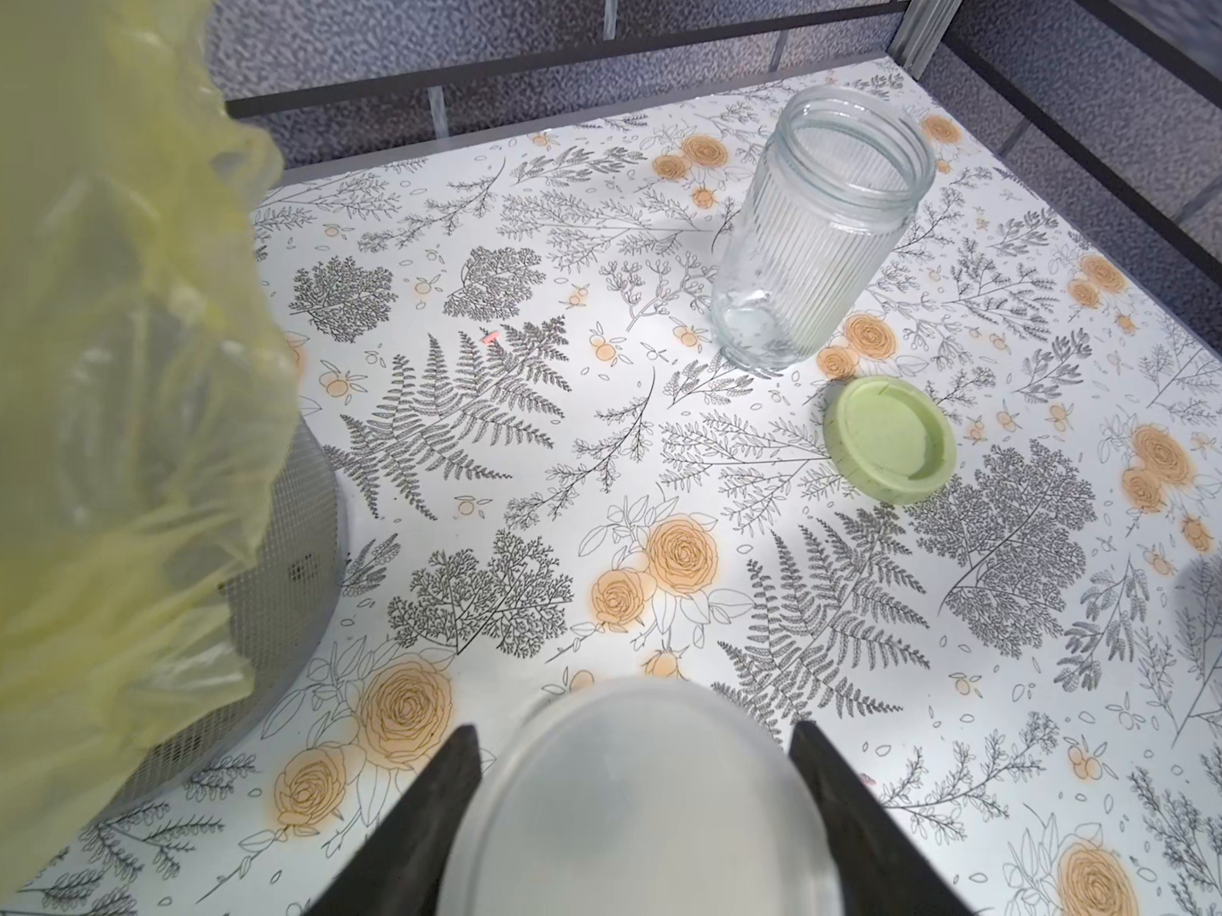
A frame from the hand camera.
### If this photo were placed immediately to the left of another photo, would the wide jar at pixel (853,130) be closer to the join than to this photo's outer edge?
Yes.

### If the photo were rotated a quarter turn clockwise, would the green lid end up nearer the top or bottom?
Bottom.

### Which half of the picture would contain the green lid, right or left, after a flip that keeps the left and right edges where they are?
Right.

